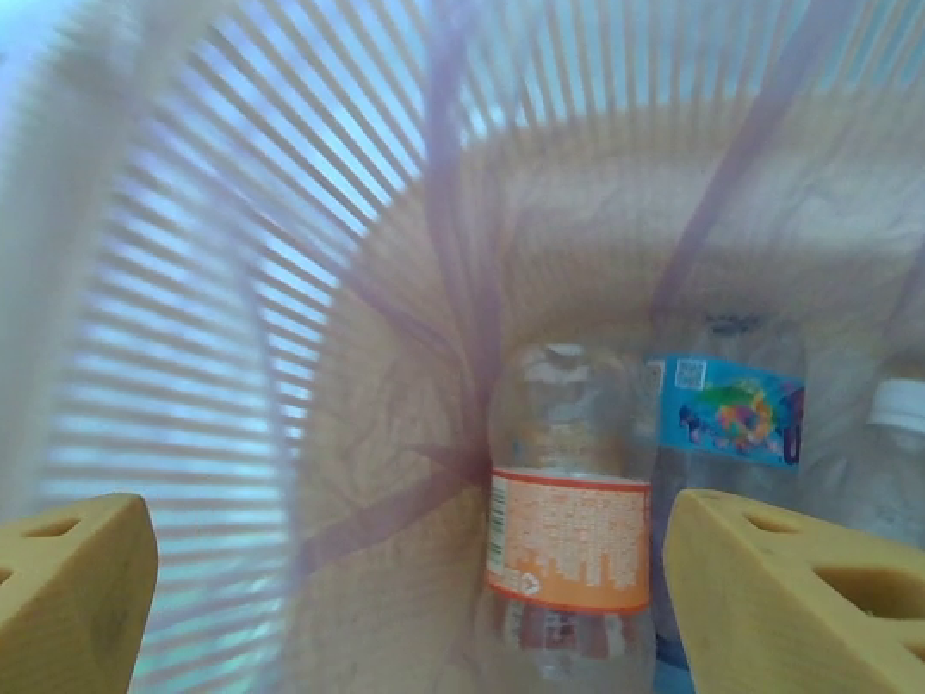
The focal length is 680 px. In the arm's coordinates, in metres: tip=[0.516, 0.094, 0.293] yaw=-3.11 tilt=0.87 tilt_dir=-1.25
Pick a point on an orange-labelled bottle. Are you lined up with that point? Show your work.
Orange-labelled bottle: pixel (569, 541)
Going straight down, the gripper lands at: (556, 529)
Error right in the picture ≈ 0.003 m
Error up in the picture ≈ -0.003 m
Picture right, in the arm's axes = (cos(yaw), sin(yaw)) = (cos(-3.11), sin(-3.11)) = (-1.000, -0.032)
Picture up, in the arm's axes = (-sin(yaw), cos(yaw)) = (0.032, -1.000)
Move = error right × picture right + error up × picture up = 0.003 × (-1.000, -0.032) + (-0.003) × (0.032, -1.000) = (-0.003, 0.003) m
Goal = tip + move = (0.516, 0.094) + (-0.003, 0.003) = (0.513, 0.097) m
Distance to move = √((-0.003)² + 0.003²) = 0.004 m
Lined up (within 0.02 m)? 0.004 < 0.02, so yes
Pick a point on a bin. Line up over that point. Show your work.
Bin: pixel (286, 300)
Going straight down, the gripper lands at: (556, 529)
Error right in the picture ≈ -0.043 m
Error up in the picture ≈ 0.051 m
Picture right, in the arm's axes = (cos(yaw), sin(yaw)) = (cos(-3.11), sin(-3.11)) = (-1.000, -0.032)
Picture up, in the arm's axes = (-sin(yaw), cos(yaw)) = (0.032, -1.000)
Move = error right × picture right + error up × picture up = -0.043 × (-1.000, -0.032) + 0.051 × (0.032, -1.000) = (0.045, -0.050) m
Goal = tip + move = (0.516, 0.094) + (0.045, -0.050) = (0.561, 0.044) m
Distance to move = √(0.045² + (-0.050)²) = 0.067 m
Lined up to begin with (within 0.02 m)? 0.067 ≥ 0.02, so no
